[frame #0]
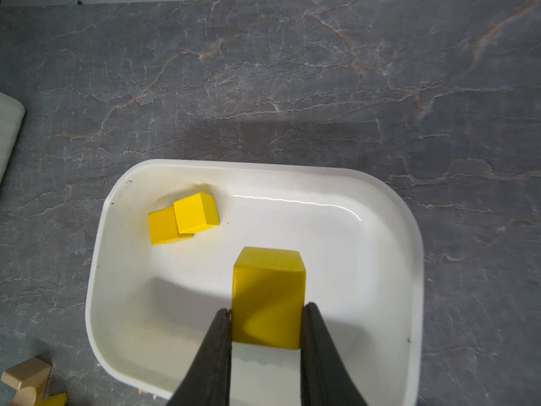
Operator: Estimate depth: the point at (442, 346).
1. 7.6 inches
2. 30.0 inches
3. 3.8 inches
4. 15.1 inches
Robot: 1
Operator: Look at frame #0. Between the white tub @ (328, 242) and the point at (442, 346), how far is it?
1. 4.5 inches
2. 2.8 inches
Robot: 1
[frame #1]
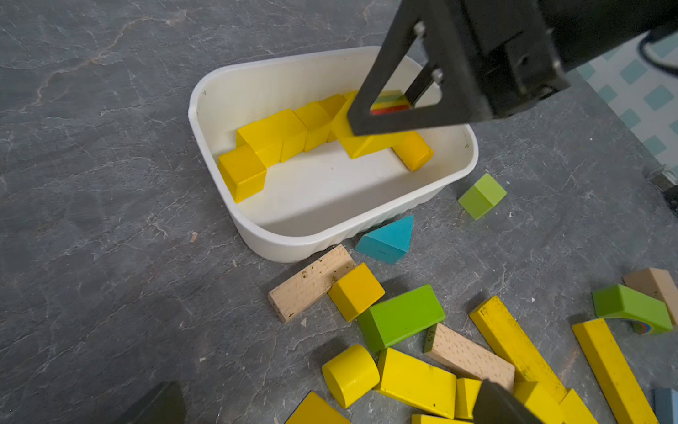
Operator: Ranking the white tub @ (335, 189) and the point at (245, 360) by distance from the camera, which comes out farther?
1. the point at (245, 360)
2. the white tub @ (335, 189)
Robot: 2
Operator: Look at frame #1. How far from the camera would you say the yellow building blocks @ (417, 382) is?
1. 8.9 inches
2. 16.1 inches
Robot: 1
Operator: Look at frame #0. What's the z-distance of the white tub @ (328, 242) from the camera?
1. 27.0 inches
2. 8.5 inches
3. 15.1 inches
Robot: 2
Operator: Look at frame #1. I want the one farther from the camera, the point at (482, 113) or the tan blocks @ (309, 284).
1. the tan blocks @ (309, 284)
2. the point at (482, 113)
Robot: 1
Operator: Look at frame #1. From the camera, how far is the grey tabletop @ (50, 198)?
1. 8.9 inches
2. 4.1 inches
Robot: 1
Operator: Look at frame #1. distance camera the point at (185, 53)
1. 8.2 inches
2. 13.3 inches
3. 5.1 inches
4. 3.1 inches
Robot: 2
